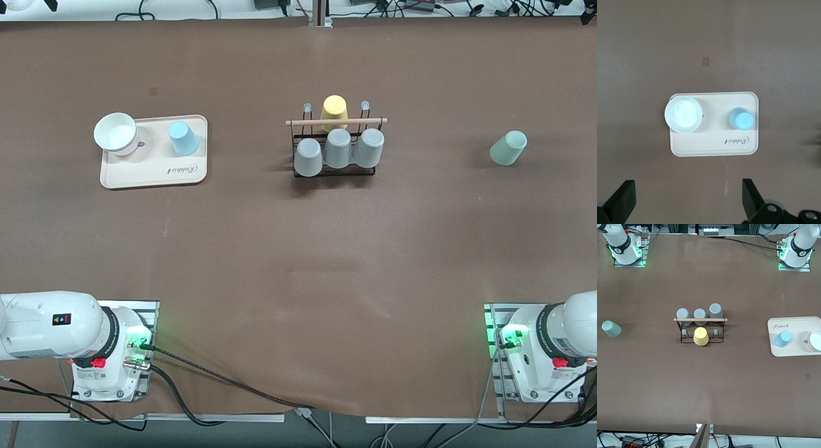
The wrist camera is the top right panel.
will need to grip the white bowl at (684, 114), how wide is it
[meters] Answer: Maybe 0.119 meters.
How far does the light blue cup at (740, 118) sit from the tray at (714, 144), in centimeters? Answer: Straight line: 15.6 centimeters.
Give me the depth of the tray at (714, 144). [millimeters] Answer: 638 millimeters from the camera.
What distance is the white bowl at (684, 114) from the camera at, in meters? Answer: The white bowl at (684, 114) sits about 0.608 meters away.
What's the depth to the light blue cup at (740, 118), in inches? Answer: Somewhere near 21.1 inches.
